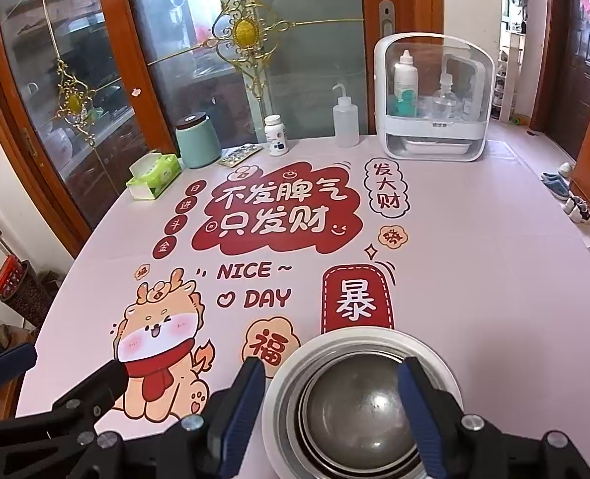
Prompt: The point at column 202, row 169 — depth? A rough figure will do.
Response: roughly 0.80 metres

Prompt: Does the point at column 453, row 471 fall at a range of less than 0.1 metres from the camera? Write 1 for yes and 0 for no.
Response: 1

